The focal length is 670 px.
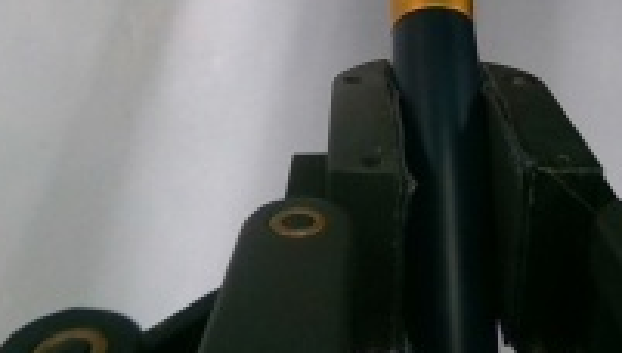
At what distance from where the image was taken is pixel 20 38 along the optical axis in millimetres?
167

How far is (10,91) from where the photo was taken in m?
0.163

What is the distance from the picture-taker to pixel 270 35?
7.29 inches

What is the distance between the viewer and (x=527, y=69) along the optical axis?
0.678 ft

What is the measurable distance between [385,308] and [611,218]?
0.028 meters

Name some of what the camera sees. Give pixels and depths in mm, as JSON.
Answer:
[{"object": "dark handle", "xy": [447, 209], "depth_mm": 88}]

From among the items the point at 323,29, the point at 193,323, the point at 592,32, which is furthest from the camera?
the point at 592,32

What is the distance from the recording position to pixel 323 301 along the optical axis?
0.203 ft

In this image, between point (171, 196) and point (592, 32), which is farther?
point (592, 32)

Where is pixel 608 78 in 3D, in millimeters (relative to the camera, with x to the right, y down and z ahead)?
(99, -32, 215)

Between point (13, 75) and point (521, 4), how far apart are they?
152mm

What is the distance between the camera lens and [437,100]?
3.65 inches

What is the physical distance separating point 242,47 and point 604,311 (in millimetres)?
130

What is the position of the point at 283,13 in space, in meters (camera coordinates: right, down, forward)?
(-0.008, -0.046, 0.188)

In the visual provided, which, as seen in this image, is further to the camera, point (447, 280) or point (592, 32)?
point (592, 32)

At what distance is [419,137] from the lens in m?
0.092

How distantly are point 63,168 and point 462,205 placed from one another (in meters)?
0.107

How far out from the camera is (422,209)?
90 millimetres
